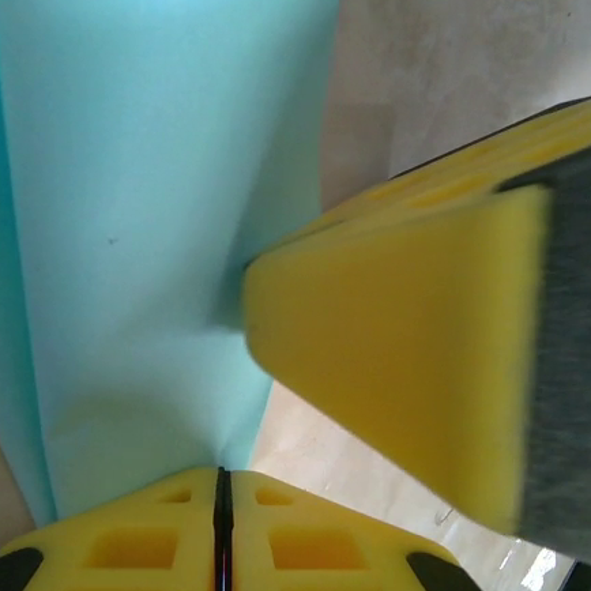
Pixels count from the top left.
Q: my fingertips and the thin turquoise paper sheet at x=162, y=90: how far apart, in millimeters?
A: ~67 millimeters.
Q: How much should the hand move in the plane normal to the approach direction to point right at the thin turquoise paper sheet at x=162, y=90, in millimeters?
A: 9 millimeters left / 66 millimeters up.
